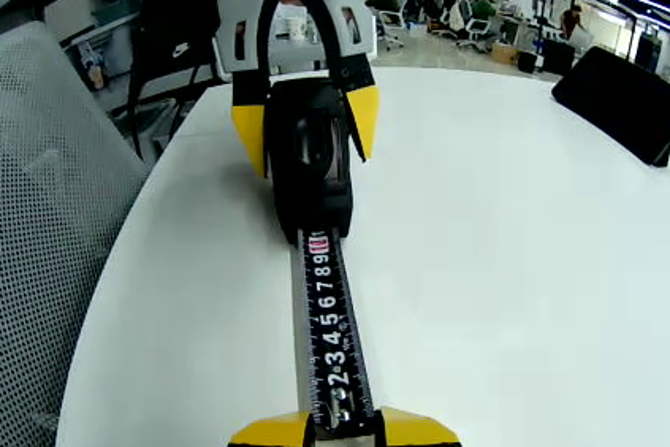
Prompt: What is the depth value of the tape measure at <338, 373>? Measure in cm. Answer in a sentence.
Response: From the lens, the tape measure at <338, 373> is about 12.7 cm away.

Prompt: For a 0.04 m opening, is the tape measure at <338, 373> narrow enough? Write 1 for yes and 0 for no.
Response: 1

